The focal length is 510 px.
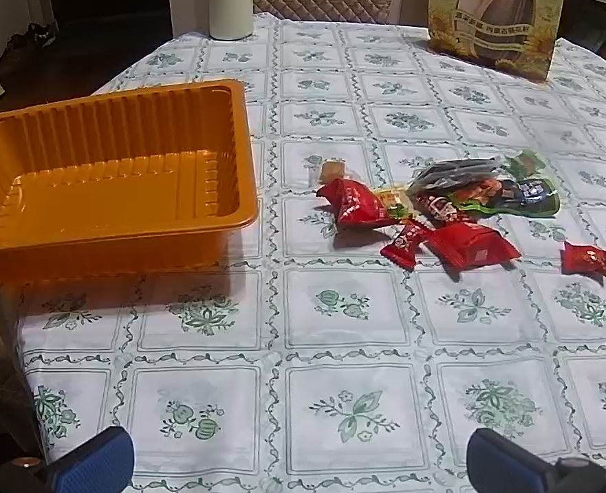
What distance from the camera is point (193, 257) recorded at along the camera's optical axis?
369 mm

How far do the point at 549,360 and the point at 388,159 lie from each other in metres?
0.254

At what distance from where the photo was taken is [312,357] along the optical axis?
33.2cm

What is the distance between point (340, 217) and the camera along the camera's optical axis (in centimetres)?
39.9

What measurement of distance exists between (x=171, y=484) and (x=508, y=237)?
33.4 centimetres

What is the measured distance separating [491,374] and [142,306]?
0.252 m

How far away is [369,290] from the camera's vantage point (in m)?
0.377

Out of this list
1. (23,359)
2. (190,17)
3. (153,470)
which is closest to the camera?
(153,470)

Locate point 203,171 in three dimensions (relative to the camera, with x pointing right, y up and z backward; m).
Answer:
(-0.093, 0.072, -0.477)

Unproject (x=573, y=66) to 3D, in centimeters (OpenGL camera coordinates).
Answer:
(46.1, 32.3, -76.1)

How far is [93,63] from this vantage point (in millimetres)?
2441

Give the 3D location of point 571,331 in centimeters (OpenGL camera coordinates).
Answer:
(20.8, -6.1, -35.3)

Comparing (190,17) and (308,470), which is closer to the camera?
(308,470)

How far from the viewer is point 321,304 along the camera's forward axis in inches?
14.34

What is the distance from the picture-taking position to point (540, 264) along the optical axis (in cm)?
40.4

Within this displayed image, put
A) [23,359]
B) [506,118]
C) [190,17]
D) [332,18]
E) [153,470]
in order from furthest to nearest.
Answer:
[190,17], [332,18], [506,118], [23,359], [153,470]

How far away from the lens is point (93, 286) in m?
0.373

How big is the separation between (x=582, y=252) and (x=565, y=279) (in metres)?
0.031

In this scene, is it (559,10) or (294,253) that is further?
(559,10)

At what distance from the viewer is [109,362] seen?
32.4cm

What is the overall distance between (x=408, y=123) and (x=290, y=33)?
300 mm

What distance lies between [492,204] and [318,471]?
0.287 meters
